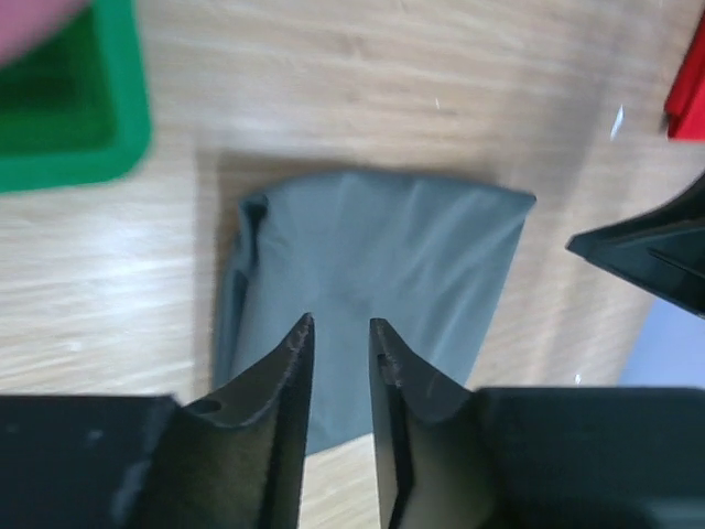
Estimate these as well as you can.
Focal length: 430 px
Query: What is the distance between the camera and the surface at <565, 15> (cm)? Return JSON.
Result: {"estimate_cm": 32}
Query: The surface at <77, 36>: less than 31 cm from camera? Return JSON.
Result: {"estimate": true}
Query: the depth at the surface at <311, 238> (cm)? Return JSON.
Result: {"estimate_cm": 26}
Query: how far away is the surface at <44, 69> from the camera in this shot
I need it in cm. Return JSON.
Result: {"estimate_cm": 17}
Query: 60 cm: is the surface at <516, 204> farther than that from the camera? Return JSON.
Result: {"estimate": false}
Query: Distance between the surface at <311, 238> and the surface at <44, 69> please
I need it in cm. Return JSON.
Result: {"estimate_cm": 15}
